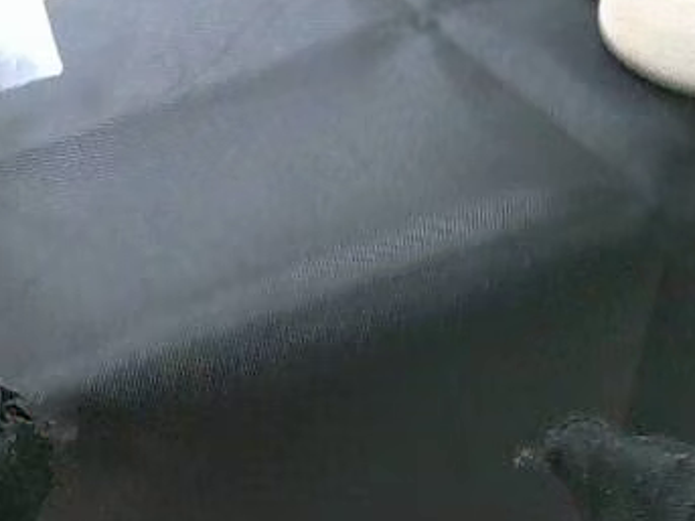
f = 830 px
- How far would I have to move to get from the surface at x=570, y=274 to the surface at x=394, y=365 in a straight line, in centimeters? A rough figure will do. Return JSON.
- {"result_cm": 5}
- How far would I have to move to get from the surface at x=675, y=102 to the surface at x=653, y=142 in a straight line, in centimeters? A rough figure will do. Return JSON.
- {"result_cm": 2}
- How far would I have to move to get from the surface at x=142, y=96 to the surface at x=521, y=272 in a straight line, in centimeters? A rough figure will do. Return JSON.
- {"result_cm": 14}
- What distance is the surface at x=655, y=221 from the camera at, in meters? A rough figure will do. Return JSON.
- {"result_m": 0.22}
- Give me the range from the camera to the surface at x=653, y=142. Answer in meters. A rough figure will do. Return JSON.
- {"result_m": 0.23}
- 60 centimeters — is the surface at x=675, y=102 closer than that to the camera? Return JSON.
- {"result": true}
